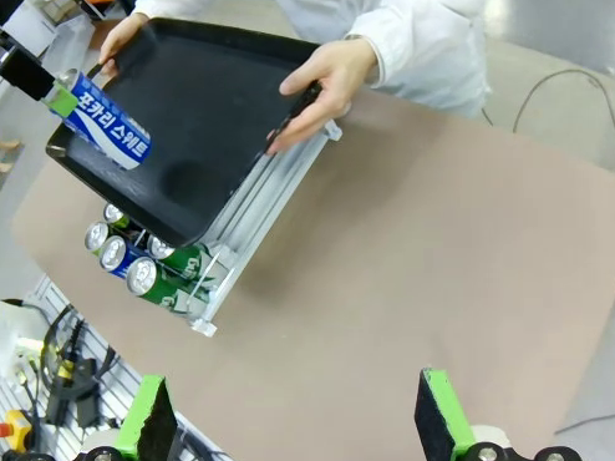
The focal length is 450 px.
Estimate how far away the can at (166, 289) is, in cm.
61.4
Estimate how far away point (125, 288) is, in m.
0.823
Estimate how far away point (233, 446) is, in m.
0.636
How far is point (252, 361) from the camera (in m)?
0.669
